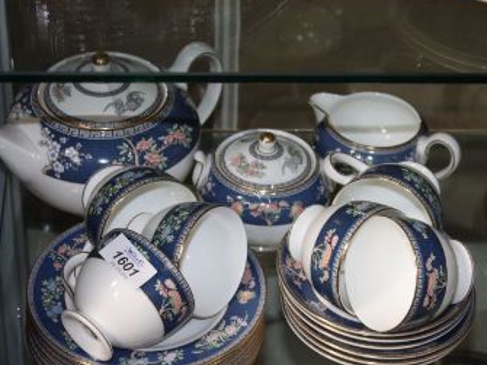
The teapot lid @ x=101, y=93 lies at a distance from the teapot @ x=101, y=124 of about 0.03 metres.
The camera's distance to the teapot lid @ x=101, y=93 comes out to 1.57 metres.
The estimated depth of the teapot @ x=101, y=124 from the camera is 1.57 metres.
